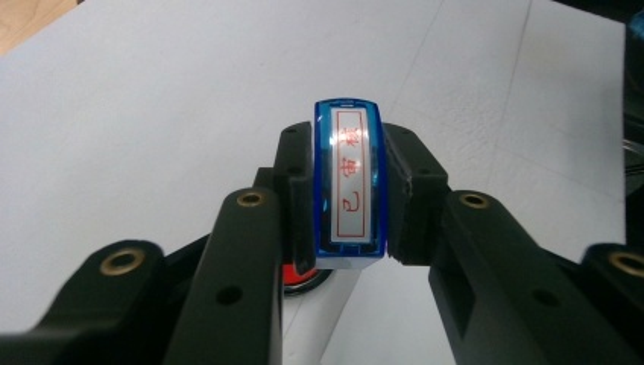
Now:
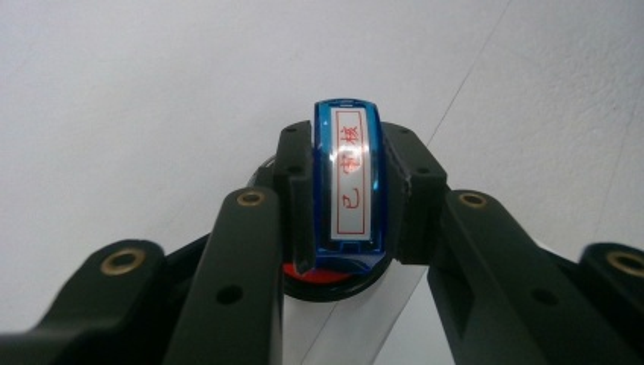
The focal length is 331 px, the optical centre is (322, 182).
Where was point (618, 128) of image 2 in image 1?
[488, 157]
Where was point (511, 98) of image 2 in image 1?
hidden
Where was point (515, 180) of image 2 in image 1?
hidden
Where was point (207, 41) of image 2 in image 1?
[193, 124]
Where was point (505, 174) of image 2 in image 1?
hidden
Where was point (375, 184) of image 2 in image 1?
moved
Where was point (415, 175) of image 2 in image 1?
on the gripper
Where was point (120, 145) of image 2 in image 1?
[137, 205]
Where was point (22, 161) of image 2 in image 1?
[65, 224]
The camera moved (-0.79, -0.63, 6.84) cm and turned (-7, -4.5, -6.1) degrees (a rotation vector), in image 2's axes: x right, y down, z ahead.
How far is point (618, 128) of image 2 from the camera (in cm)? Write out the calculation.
Match in image 1: (488, 157)
Lens distortion: small
Corrected for the turn = (488, 157) rotated by (7, 4.5, 6.1) degrees = (529, 134)
Shift in x = 529 - 618 = -89 px
Pixels from centre = 529 - 322 = 207 px
Depth = (focal length * move right - pixels from centre * move ahead) / shift = (331 * (-0.79) - 207 * 6.84) / (-89) = (-261.49 - 1415.88) / (-89) = -1677.37 / (-89) = 18.8 cm
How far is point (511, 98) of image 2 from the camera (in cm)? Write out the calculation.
Match in image 1: hidden, so can't triangulate
Estimated depth ~ 18.5 cm
